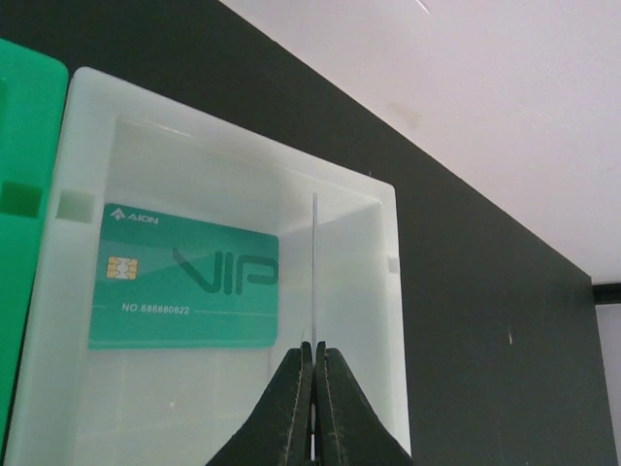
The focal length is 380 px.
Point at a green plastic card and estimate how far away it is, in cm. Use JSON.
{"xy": [184, 291], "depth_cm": 16.4}
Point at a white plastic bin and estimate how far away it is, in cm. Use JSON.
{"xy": [242, 143], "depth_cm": 11.6}
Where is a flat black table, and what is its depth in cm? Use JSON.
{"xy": [485, 291], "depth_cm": 36.0}
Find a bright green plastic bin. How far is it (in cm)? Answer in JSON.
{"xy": [25, 194], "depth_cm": 7.8}
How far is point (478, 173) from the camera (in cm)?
36.4
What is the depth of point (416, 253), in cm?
29.9
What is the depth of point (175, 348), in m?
0.158
